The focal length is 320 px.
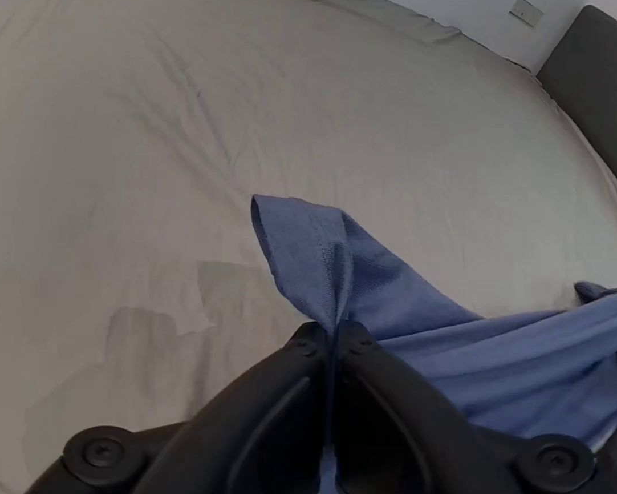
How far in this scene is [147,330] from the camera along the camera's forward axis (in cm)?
23.2

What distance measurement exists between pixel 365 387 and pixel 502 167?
1.966 ft

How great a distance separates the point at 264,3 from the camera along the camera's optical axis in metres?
0.60

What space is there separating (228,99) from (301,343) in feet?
1.25

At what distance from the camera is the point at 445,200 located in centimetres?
41.6

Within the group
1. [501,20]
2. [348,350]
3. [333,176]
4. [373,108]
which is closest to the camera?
[348,350]

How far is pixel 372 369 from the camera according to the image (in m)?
0.08

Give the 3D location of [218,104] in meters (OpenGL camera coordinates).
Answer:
(-0.119, 0.178, -0.377)

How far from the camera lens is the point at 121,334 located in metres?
0.22

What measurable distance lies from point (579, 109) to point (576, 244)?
37.77 inches

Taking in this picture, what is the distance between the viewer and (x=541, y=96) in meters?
1.00

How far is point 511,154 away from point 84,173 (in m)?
0.73

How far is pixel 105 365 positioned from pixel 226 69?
1.344ft

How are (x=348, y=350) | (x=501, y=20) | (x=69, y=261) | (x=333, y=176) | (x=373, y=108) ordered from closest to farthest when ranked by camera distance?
(x=348, y=350) → (x=69, y=261) → (x=333, y=176) → (x=373, y=108) → (x=501, y=20)

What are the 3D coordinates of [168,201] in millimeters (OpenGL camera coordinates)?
(-133, 39, -289)

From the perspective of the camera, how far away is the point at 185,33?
0.44m

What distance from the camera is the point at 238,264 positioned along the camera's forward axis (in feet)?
0.93

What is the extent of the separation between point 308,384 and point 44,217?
0.962 ft

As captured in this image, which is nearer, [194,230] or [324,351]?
[324,351]

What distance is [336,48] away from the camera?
564 mm

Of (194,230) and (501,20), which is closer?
(194,230)

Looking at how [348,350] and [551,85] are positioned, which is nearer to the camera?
[348,350]

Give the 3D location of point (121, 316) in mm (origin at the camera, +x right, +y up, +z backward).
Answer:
(-147, -59, -230)
